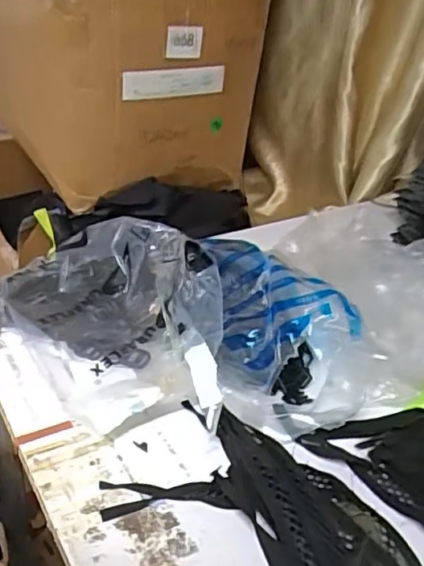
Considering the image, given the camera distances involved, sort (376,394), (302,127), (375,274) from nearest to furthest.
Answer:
(376,394), (375,274), (302,127)

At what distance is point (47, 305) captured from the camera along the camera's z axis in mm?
683

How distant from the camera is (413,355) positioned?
74.4cm

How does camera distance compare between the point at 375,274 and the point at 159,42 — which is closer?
the point at 375,274

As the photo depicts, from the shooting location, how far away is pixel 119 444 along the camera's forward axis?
57.6 cm

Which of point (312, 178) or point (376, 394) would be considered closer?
point (376, 394)

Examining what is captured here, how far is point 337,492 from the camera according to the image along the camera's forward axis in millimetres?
556

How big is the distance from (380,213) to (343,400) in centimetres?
48.1

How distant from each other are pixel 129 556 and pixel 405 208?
67.6 centimetres

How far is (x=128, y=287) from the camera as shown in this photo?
699mm

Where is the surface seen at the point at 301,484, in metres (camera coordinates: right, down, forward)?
(0.083, 0.192, 0.539)

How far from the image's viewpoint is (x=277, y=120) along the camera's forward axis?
133.5 centimetres

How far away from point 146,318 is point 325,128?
2.433ft

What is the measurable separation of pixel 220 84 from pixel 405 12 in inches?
13.42

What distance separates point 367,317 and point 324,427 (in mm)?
191

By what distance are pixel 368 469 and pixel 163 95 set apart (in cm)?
77.4

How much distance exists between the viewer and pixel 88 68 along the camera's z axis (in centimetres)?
104.1

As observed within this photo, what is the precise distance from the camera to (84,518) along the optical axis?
50.0 cm

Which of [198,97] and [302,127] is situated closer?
[198,97]

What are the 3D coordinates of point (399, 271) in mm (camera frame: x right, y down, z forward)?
(251, -10, 837)

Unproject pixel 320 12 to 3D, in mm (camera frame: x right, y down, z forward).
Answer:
(201, -518, 1230)

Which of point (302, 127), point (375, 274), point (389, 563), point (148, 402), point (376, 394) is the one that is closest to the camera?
point (389, 563)

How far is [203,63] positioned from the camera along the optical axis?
3.700ft
